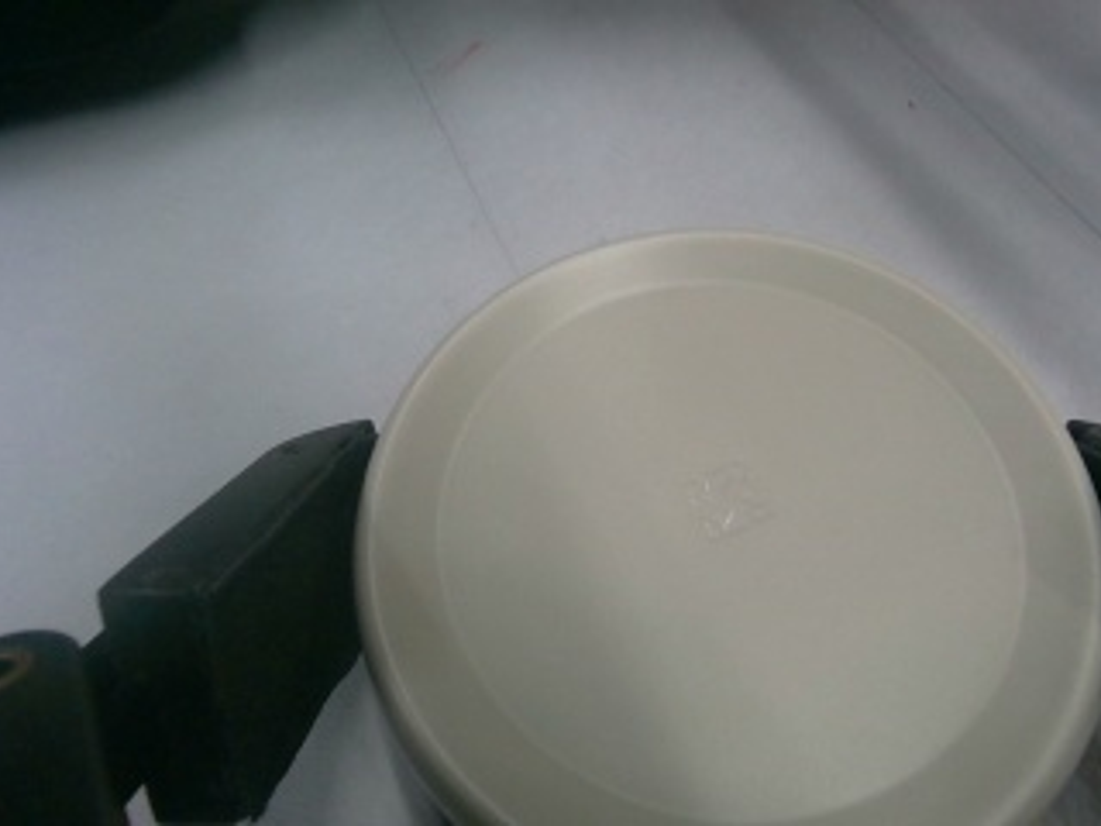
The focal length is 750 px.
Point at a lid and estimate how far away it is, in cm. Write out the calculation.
Position in the image: (734, 600)
Opposite edges: (359, 530), (1099, 530)
Span in pixels = 1099 - 359 = 740 px
Real span: about 7.3 cm
Depth = focal length * real span / span in pixels = 750 * 7.3 / 740 = 7.4 cm
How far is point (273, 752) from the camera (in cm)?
6.6
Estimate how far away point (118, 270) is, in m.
0.13
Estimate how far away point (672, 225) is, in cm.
13.1
